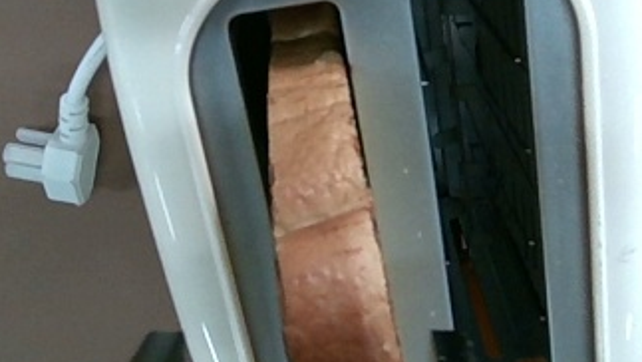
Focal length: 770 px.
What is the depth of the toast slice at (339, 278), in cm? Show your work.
True span ≈ 1.7 cm
Edge pixels: (278, 290), (384, 271)
Span in pixels = √((384 − 278)² + (290 − 271)²) = 108 px
Distance from the camera = focal length × true span ÷ span in pixels = 770 × 1.7 ÷ 108 = 12.1 cm
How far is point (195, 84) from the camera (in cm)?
17.6
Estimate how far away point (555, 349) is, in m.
0.208
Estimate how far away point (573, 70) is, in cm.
17.6
